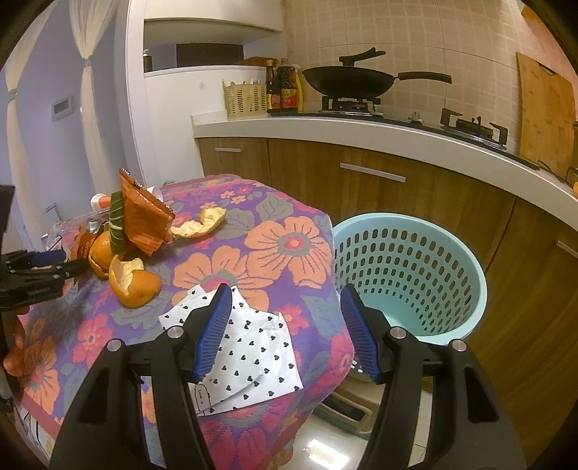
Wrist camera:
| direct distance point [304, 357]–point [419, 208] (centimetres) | 36.8 |
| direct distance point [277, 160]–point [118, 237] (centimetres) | 45.5 |
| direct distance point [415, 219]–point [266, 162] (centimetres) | 41.7 |
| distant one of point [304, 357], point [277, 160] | point [277, 160] |
